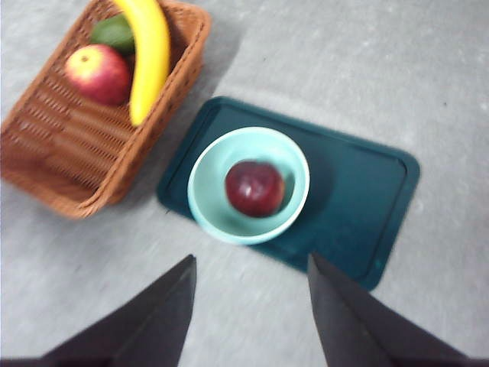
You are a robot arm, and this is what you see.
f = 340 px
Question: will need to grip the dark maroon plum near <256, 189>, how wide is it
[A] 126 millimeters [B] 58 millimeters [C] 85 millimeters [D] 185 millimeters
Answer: [B] 58 millimeters

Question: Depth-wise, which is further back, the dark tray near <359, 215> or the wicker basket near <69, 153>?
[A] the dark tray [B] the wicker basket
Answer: [B] the wicker basket

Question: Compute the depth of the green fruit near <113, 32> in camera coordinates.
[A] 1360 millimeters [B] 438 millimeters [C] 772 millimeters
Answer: [B] 438 millimeters

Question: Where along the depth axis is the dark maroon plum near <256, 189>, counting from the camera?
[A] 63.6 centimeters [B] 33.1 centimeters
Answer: [B] 33.1 centimeters

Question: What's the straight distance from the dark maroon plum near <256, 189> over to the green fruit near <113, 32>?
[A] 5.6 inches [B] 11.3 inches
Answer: [B] 11.3 inches

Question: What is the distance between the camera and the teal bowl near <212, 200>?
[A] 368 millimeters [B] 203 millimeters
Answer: [A] 368 millimeters

